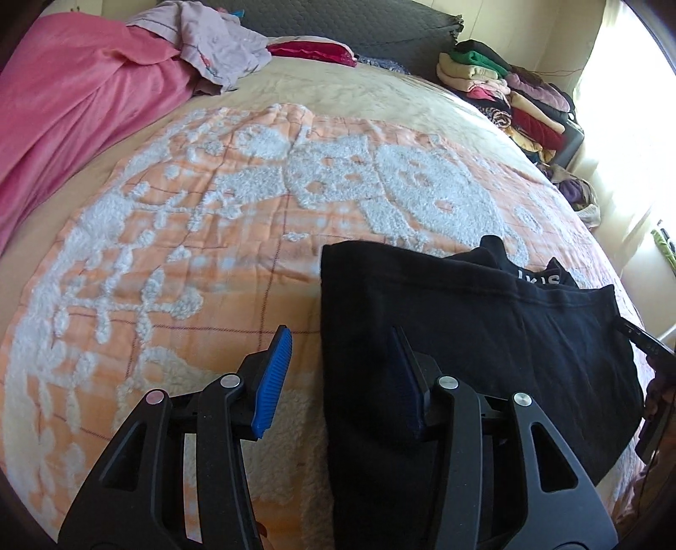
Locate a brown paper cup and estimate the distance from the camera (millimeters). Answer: not in frame
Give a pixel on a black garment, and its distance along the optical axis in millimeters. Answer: (486, 330), 143 millimeters
